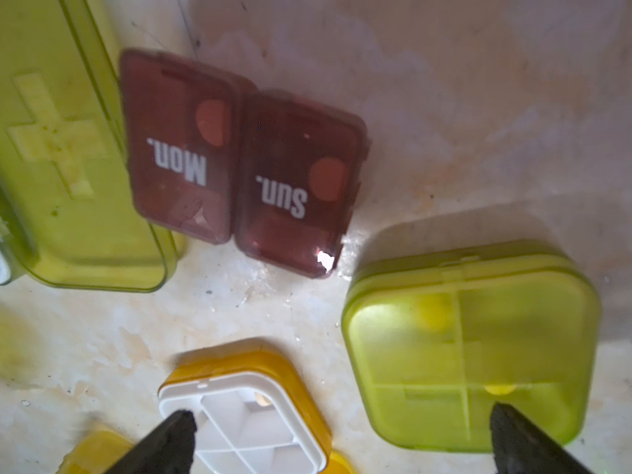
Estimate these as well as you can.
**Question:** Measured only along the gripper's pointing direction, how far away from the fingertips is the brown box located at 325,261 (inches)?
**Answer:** 0.4 in

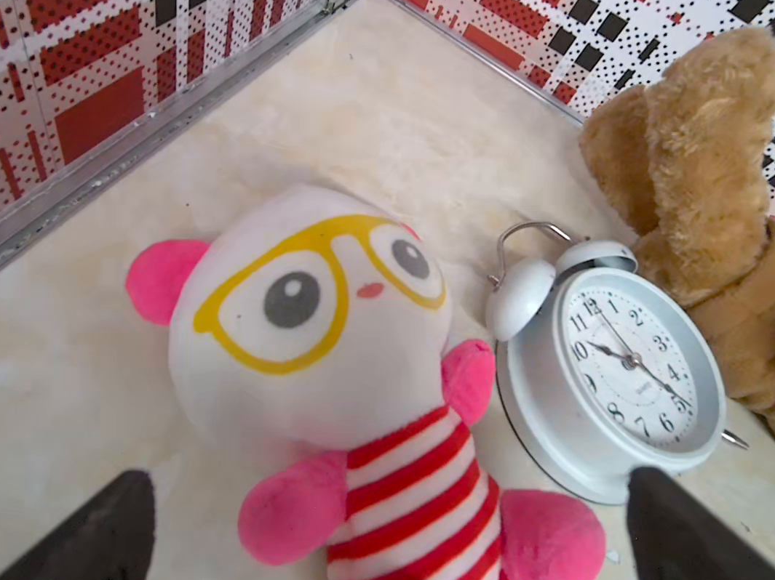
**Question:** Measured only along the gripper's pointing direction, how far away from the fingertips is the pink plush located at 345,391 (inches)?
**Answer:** 2.7 in

